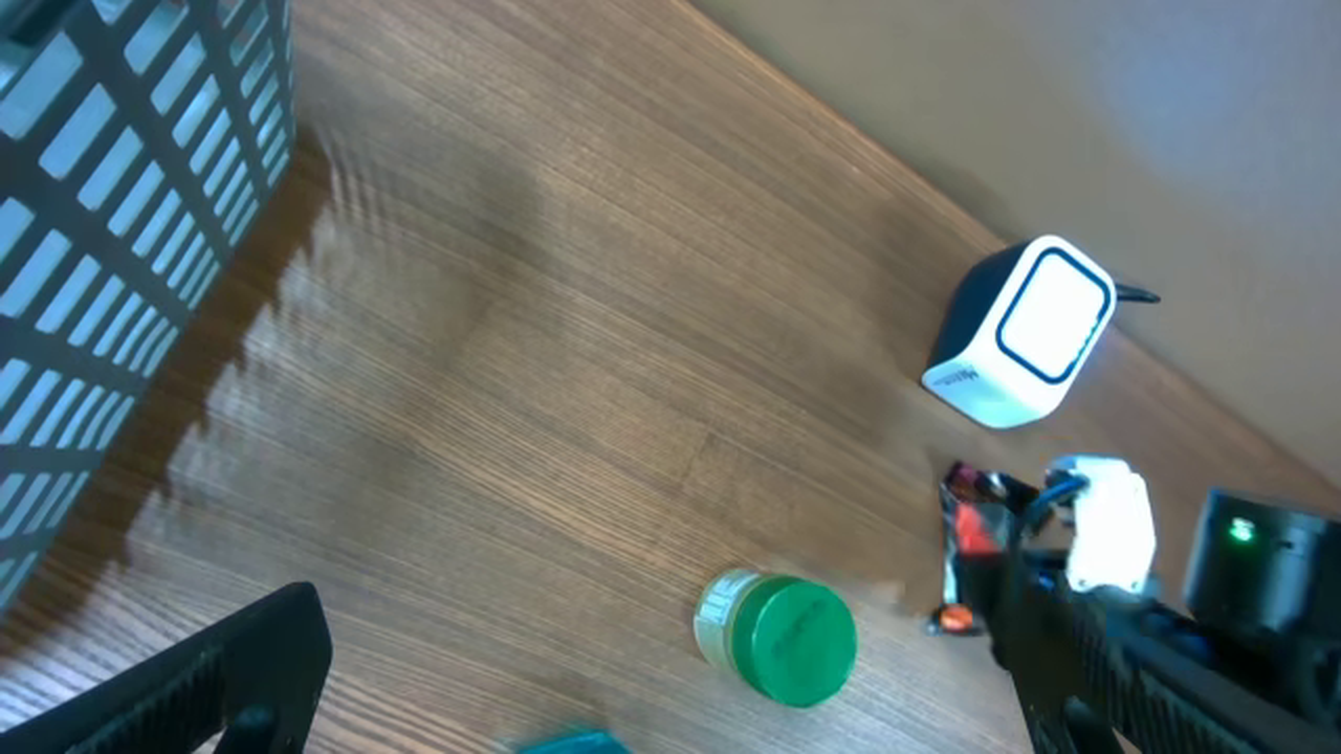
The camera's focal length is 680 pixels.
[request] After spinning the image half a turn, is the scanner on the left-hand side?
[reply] yes
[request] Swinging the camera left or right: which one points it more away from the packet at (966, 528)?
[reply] left
